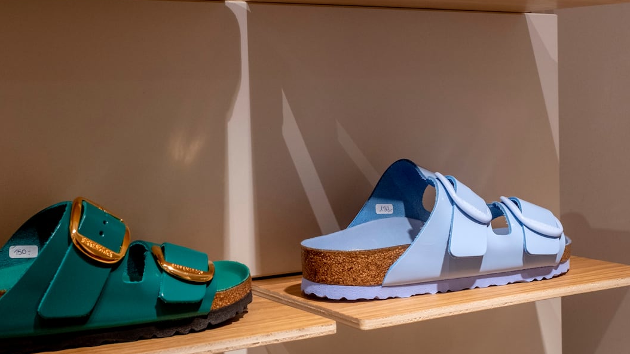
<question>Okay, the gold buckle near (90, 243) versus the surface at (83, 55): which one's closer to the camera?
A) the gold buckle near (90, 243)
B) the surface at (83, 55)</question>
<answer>A)</answer>
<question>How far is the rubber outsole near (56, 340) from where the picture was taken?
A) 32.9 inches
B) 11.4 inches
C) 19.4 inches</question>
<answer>A)</answer>
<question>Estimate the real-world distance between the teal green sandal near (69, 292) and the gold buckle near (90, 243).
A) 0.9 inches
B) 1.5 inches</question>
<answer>B)</answer>
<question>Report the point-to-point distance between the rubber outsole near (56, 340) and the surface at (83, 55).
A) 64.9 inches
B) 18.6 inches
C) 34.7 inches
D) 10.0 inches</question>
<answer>D)</answer>
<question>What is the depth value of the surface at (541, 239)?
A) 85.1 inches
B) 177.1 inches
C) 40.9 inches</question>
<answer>C)</answer>
